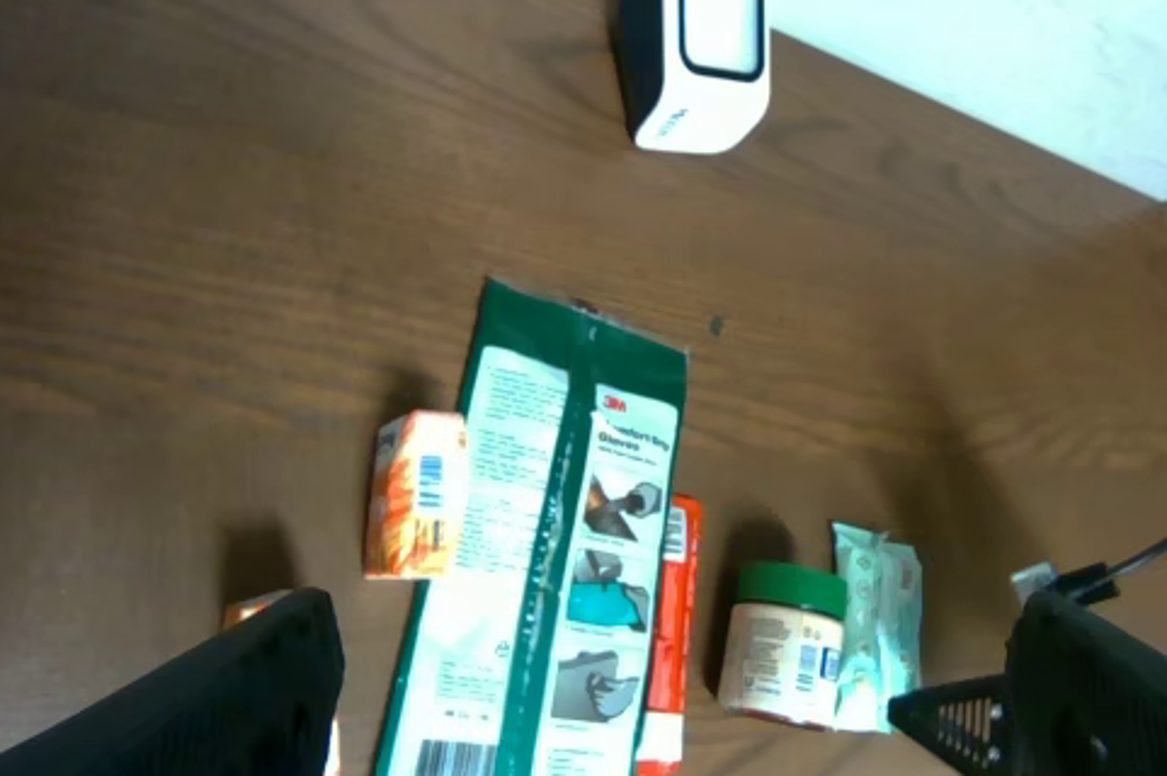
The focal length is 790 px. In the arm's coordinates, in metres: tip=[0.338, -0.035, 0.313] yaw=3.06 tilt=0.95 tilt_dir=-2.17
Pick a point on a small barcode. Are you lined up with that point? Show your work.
Small barcode: at (675, 532)
Spot straight below the gripper: (251, 619)
Error right in the picture ≈ 0.221 m
Error up in the picture ≈ 0.053 m
Picture right, in the arm's axes = (cos(yaw), sin(yaw)) = (cos(3.06), sin(3.06)) = (-0.997, 0.082)
Picture up, in the arm's axes = (-sin(yaw), cos(yaw)) = (-0.082, -0.997)
Move = error right × picture right + error up × picture up = 0.221 × (-0.997, 0.082) + 0.053 × (-0.082, -0.997) = (-0.225, -0.035) m
Goal = tip + move = (0.338, -0.035) + (-0.225, -0.035) = (0.113, -0.070) m
Distance to move = √((-0.225)² + (-0.035)²) = 0.228 m
Lined up (within 0.02 m)? 0.228 ≥ 0.02, so no
